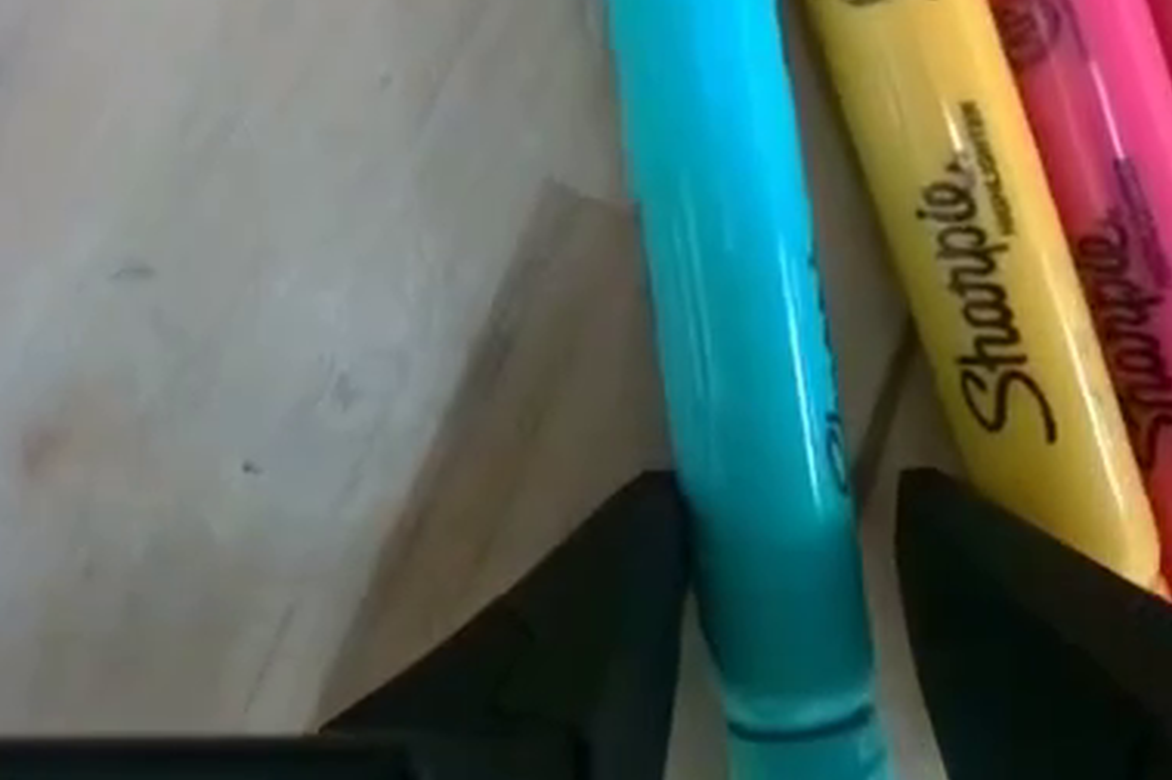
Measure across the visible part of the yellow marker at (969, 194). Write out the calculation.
Physical span ≈ 1.5 cm
Edges: (878, 225), (1042, 171)
Apparent span = √((1042 − 878)² + (225 − 171)²) = 173 px
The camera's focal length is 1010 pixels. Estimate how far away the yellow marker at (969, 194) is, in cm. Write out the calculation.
Distance = focal length × physical span ÷ apparent span = 1010 × 1.5 ÷ 173 = 8.8 cm
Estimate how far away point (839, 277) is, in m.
0.103
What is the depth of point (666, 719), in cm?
8.6
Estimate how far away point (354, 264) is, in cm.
9.4
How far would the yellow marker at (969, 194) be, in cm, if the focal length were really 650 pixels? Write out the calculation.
Distance = focal length × physical span ÷ apparent span = 650 × 1.5 ÷ 173 = 5.6 cm
